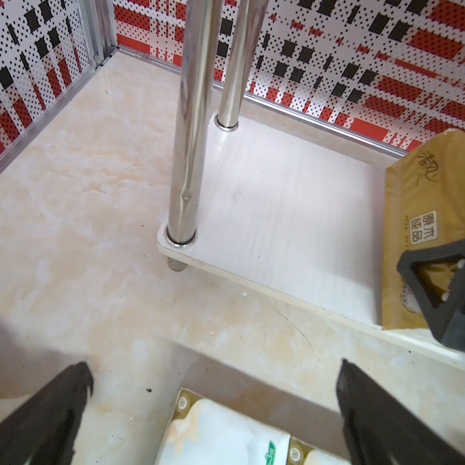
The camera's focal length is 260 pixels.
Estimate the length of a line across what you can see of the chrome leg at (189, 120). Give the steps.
True span ~ 1.7 cm
Edge pixels: (175, 119), (207, 123)
Apparent span = sqrt((207 - 175)**2 + (123 - 119)**2) = 32 px
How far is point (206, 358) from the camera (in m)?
0.260
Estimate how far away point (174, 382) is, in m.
0.247
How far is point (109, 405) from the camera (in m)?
0.230
